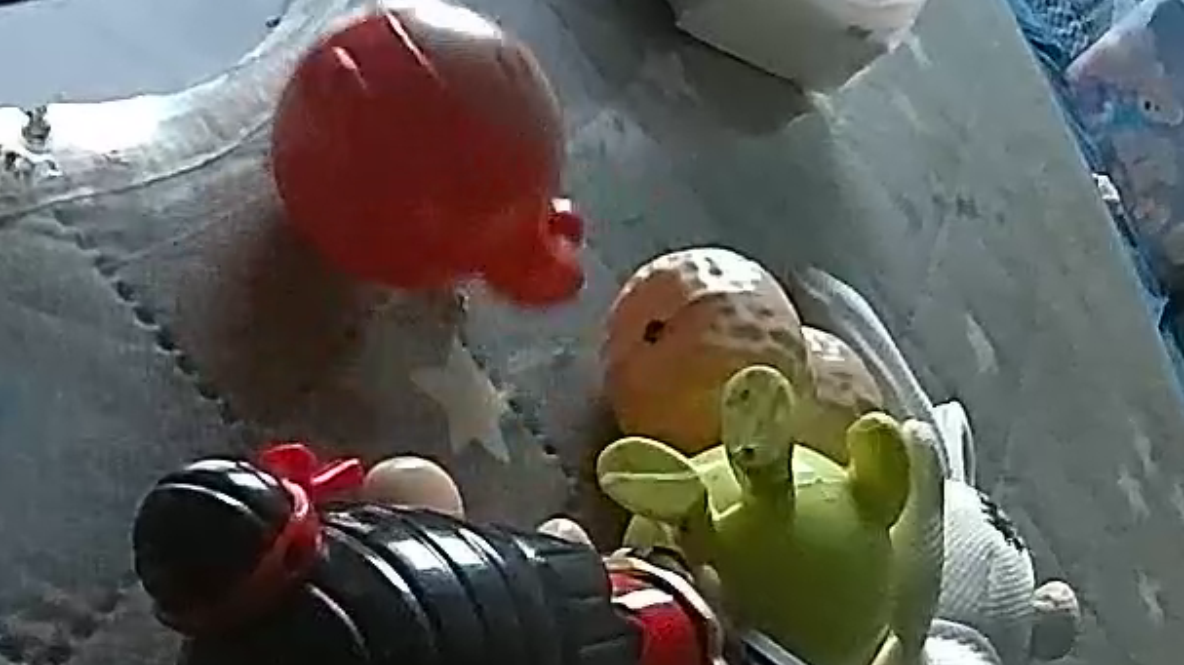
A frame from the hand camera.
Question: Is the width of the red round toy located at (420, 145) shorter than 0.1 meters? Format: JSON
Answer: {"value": true}

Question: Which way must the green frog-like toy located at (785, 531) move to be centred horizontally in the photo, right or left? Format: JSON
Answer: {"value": "left"}

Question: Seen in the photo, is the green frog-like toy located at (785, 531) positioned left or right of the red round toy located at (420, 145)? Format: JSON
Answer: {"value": "right"}

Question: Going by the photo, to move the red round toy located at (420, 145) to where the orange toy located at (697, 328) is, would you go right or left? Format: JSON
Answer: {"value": "right"}

